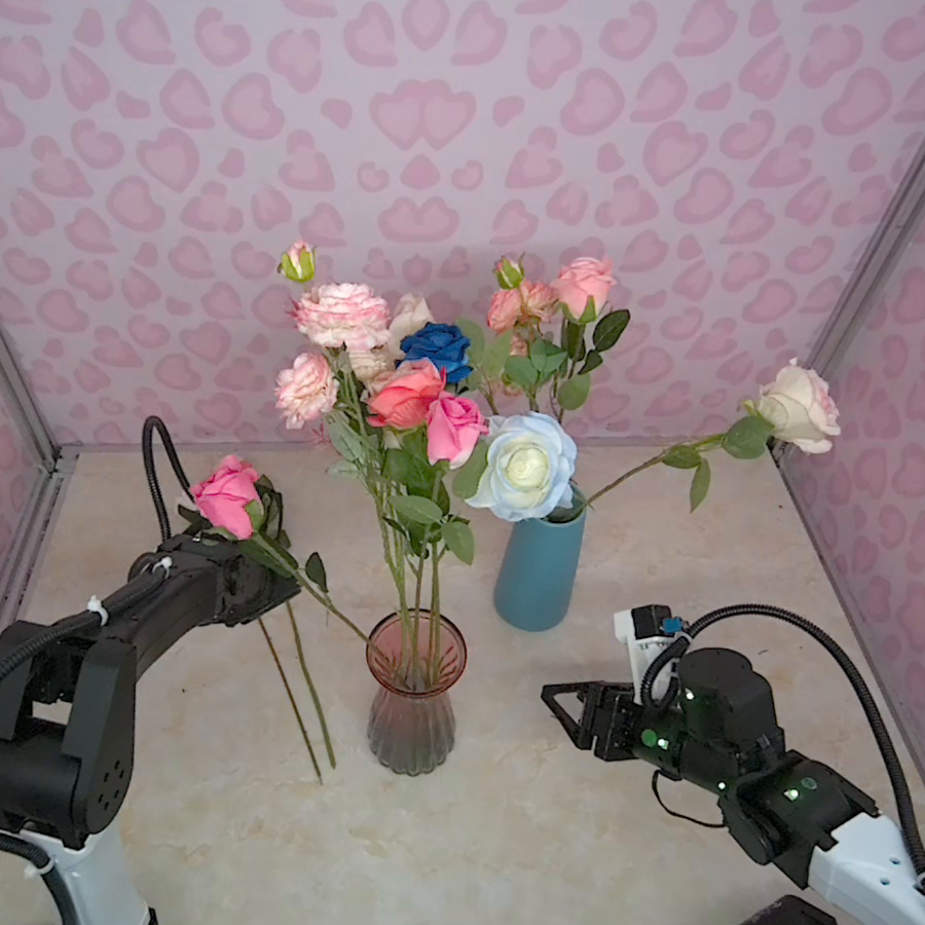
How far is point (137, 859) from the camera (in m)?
0.837
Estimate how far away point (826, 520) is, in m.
1.165
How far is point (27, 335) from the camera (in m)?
1.103
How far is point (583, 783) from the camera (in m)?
0.886
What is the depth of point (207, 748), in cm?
92.7
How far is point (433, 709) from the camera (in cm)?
90.0
